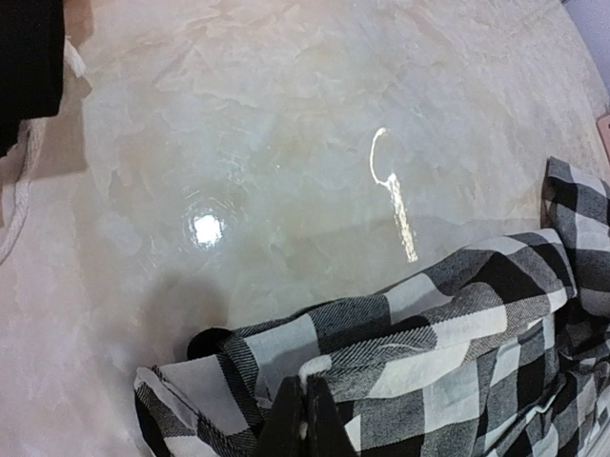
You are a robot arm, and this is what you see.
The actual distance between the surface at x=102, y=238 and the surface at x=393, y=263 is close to 15.4 centimetres.
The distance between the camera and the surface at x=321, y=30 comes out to 19.1 centimetres.
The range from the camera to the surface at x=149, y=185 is 14.4 centimetres.
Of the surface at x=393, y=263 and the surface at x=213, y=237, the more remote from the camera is the surface at x=393, y=263.
